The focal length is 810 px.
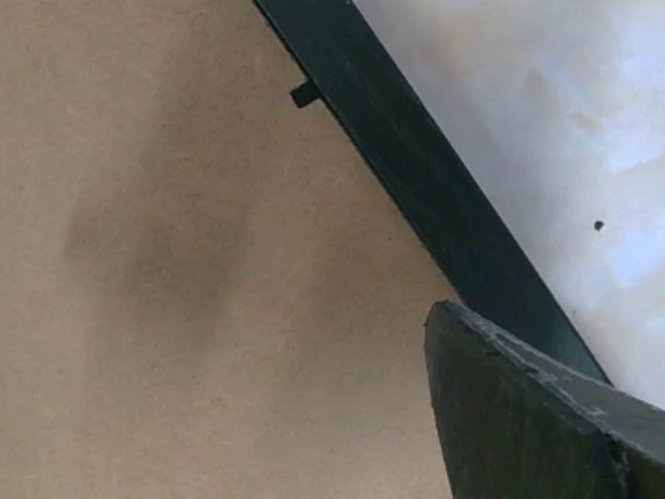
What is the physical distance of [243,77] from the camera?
16.7 centimetres

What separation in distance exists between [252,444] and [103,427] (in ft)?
0.12

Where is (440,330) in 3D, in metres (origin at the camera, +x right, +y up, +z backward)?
(0.018, -0.014, -0.144)

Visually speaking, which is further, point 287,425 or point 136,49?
point 287,425

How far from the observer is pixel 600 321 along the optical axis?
0.19 metres

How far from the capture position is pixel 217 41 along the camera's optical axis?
165 millimetres

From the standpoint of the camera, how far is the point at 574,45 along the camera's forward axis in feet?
0.57

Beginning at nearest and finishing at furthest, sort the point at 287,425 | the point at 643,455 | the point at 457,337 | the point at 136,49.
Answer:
the point at 643,455
the point at 457,337
the point at 136,49
the point at 287,425

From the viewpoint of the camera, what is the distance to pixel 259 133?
0.17m

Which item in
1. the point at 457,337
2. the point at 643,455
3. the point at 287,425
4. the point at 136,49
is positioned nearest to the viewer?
the point at 643,455

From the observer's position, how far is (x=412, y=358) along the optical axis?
18.3cm

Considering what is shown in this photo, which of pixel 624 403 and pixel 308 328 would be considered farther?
pixel 308 328

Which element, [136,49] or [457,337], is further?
[136,49]

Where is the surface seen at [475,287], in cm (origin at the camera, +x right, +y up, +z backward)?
(2.9, -0.8, -17.4)

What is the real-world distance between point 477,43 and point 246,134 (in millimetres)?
52

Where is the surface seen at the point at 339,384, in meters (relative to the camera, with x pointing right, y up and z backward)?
(0.001, -0.030, -0.184)

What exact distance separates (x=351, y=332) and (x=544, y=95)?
6.5 centimetres

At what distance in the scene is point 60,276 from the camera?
178 millimetres

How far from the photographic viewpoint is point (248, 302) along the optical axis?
179mm

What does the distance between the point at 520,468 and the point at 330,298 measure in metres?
0.08

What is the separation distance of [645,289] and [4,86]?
14.7cm

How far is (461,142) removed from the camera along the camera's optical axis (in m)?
0.18

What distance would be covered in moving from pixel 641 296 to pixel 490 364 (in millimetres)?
80
